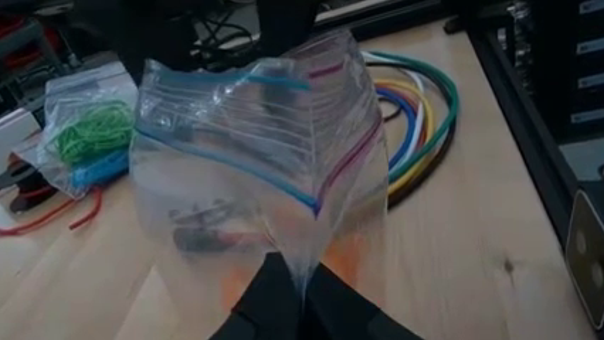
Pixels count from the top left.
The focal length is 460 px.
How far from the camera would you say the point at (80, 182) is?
approximately 44.2 cm
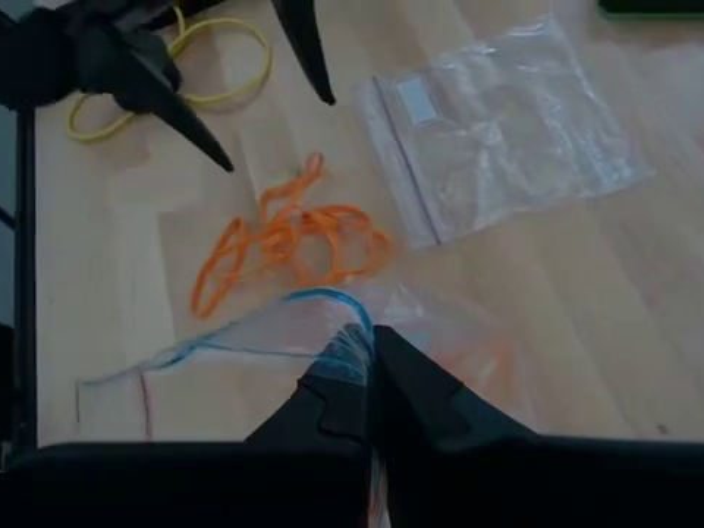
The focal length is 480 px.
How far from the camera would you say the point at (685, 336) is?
approximately 29.1 cm
